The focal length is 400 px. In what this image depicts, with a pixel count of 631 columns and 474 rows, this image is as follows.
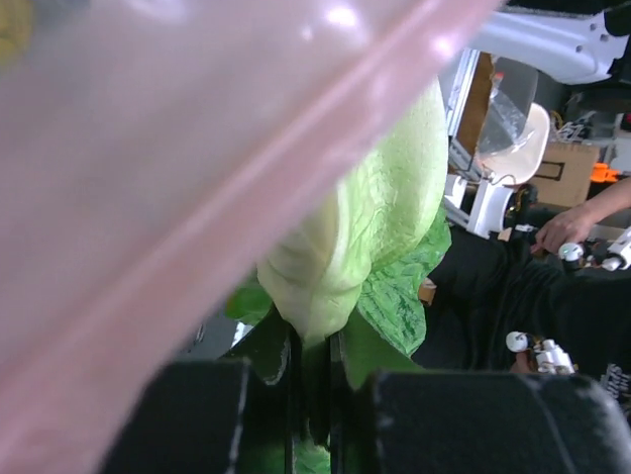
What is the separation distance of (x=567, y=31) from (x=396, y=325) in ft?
1.014

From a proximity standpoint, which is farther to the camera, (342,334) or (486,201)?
(486,201)

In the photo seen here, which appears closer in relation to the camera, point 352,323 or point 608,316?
point 352,323

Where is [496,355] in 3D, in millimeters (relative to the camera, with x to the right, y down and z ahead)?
(474, 310, 1022)

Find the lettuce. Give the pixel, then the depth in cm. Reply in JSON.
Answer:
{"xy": [369, 220], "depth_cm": 9.5}

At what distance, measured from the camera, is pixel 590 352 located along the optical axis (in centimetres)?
82.2

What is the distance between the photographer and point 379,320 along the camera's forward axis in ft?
0.496

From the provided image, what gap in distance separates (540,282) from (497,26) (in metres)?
0.863

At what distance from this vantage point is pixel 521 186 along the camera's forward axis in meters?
0.934

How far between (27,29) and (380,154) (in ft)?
0.633

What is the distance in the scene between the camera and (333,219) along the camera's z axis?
3.24 inches

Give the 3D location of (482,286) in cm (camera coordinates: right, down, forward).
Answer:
(42.7, 12.7, 100.3)

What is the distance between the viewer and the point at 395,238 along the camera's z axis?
0.106 metres

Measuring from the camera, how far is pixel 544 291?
3.229ft

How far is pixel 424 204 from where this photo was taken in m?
0.103

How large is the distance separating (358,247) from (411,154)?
0.091ft

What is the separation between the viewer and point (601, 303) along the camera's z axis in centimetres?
85.2

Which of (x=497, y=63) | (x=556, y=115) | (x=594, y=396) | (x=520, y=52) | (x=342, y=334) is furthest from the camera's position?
(x=556, y=115)

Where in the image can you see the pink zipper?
(296, 200)
